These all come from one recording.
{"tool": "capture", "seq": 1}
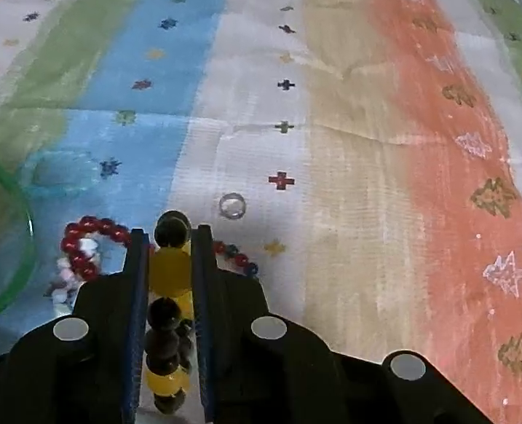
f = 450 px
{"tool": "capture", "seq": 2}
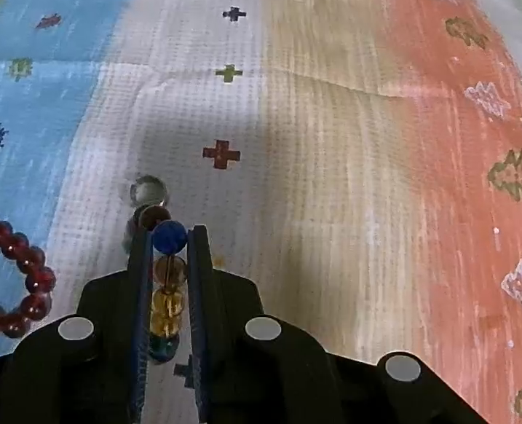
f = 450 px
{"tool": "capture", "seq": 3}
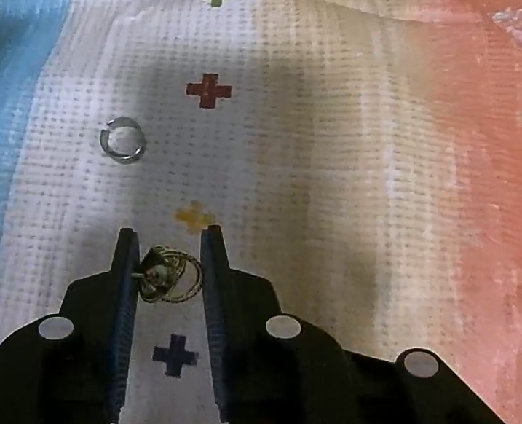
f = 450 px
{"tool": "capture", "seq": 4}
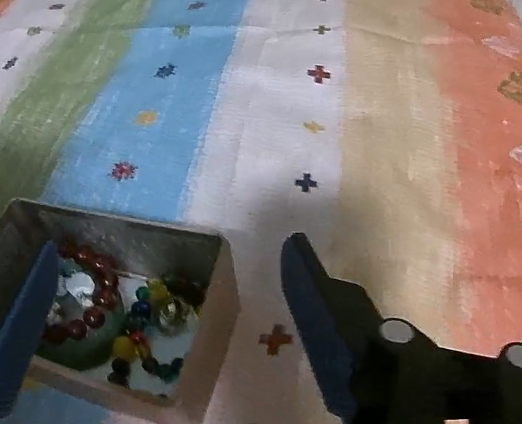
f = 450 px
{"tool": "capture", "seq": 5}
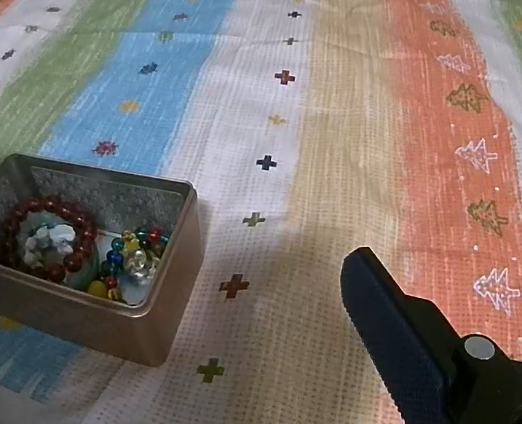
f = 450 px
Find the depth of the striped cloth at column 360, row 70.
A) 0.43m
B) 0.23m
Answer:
A) 0.43m
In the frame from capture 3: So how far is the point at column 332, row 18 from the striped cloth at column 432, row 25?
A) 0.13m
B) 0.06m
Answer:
B) 0.06m
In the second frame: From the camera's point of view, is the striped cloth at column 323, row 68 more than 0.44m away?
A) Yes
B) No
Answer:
B) No
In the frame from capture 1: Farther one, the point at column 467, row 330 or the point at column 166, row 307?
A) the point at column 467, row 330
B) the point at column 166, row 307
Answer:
A) the point at column 467, row 330
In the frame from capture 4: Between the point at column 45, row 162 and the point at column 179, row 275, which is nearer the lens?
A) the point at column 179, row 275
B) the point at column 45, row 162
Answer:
A) the point at column 179, row 275
